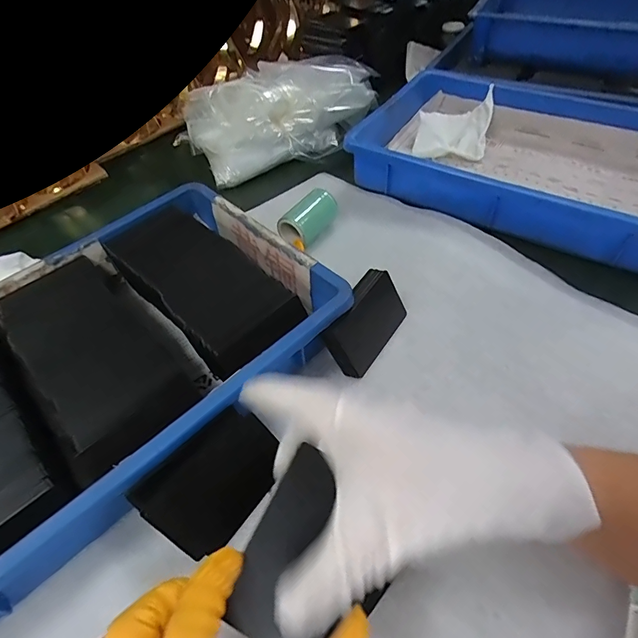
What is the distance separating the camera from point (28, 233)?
0.515 meters

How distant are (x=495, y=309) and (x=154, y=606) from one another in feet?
1.146

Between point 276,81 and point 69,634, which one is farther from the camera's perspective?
point 276,81

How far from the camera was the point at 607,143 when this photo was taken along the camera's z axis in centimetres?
51.8

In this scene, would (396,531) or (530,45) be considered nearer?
(396,531)

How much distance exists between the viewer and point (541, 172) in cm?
50.6

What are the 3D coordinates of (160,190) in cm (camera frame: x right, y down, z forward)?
(-21.7, -17.6, 56.5)

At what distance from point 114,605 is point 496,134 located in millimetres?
657

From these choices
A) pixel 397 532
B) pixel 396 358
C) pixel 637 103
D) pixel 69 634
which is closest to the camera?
pixel 397 532

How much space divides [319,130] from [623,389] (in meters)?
0.460

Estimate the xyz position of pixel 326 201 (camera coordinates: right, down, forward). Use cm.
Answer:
(0.8, -12.8, 45.1)

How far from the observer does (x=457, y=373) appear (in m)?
0.360

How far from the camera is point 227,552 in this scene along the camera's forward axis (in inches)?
7.54

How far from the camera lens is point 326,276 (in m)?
0.349

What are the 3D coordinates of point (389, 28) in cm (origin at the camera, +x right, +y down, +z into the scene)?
(10.8, -44.4, 62.9)

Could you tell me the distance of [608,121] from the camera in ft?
1.657

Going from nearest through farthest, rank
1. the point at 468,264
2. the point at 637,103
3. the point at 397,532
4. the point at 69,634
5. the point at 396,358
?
the point at 397,532, the point at 69,634, the point at 396,358, the point at 468,264, the point at 637,103

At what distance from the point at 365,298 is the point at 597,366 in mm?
207

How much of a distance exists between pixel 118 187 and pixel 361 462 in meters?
0.543

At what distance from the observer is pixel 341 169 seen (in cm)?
56.9

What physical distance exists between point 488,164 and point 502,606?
0.483 meters

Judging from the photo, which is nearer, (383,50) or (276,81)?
(276,81)

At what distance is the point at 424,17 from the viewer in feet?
2.208
